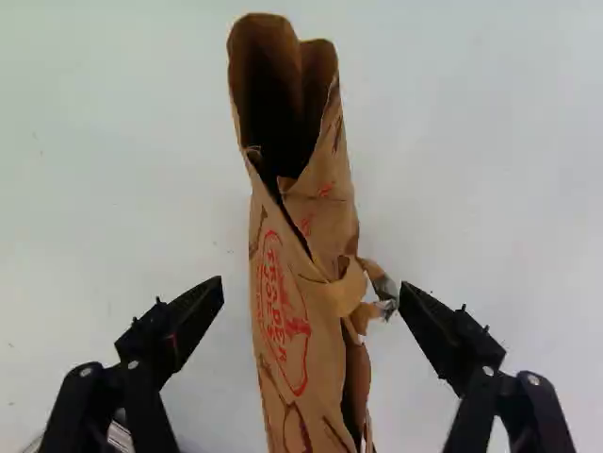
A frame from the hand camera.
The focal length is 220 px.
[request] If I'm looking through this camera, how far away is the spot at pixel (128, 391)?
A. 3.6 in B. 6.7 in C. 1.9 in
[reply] A
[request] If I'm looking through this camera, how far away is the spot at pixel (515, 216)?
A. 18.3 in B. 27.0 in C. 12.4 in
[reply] A
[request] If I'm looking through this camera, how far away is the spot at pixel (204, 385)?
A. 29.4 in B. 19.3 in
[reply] B
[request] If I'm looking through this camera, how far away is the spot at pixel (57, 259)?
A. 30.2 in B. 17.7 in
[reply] B
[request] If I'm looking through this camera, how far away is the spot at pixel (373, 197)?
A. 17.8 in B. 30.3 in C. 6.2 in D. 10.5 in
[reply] A
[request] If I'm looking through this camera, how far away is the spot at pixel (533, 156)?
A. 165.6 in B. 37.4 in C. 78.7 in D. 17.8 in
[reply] D
